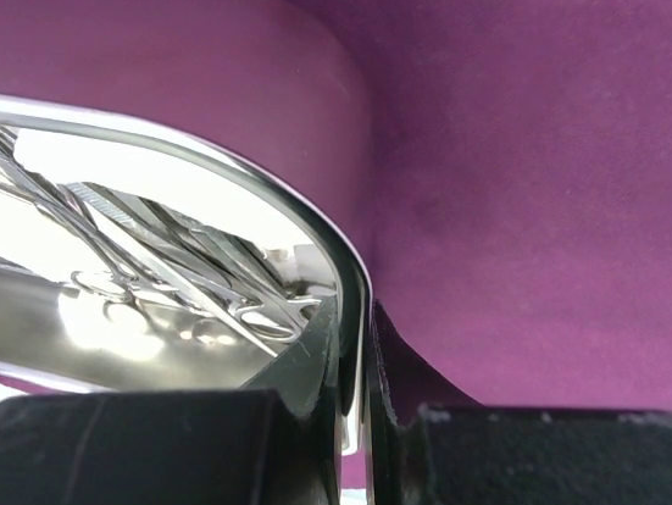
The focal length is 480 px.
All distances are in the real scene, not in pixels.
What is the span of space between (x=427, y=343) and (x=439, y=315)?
0.023 meters

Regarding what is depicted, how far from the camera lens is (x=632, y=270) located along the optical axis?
0.142 metres

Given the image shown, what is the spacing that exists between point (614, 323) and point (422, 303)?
0.068m

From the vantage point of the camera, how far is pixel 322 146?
9.0 cm

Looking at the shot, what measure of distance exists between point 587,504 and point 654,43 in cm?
9.9

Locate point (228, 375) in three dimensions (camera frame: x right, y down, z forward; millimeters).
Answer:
(-43, 49, 195)

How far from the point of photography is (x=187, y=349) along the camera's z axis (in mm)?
196

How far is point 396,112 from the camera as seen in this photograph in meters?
0.119

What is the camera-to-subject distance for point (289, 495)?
5.1cm

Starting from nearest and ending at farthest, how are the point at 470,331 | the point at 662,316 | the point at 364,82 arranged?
the point at 364,82, the point at 662,316, the point at 470,331

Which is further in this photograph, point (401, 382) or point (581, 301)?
point (581, 301)

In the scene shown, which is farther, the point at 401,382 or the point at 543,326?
the point at 543,326

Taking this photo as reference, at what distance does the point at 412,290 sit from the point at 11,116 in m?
0.130

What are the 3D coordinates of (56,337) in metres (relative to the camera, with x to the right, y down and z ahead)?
(-0.113, 0.034, 0.199)

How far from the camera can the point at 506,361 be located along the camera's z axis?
19.9 centimetres

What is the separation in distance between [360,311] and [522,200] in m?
0.057

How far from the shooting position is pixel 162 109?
0.259ft

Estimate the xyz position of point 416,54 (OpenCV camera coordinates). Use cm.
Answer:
(1.8, -4.5, 10.6)

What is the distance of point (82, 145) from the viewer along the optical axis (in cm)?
10.1

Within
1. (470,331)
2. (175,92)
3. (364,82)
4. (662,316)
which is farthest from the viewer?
(470,331)

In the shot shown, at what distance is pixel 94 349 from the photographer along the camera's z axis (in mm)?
198

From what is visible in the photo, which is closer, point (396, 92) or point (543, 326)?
point (396, 92)

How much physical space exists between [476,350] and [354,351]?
99 millimetres
